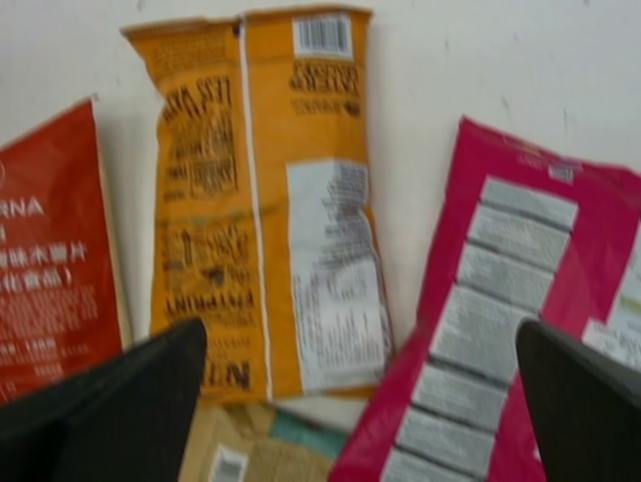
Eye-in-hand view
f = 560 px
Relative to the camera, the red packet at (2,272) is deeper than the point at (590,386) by 279 millimetres.
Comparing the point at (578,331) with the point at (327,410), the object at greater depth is the point at (327,410).
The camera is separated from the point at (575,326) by 318 millimetres.
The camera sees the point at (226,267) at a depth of 373 millimetres.
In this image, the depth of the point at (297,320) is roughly 355 millimetres.
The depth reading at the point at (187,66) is 374 millimetres.
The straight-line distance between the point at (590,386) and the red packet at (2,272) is 379 millimetres.
